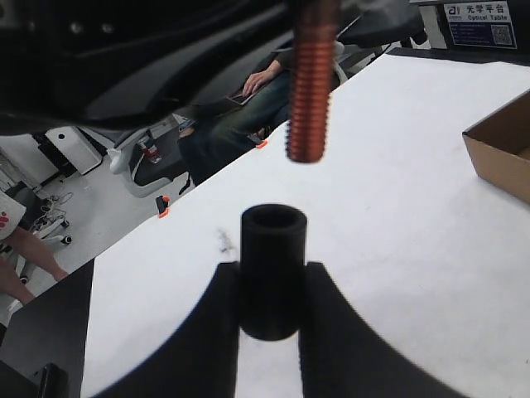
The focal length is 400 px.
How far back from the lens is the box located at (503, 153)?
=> 31.1 centimeters.
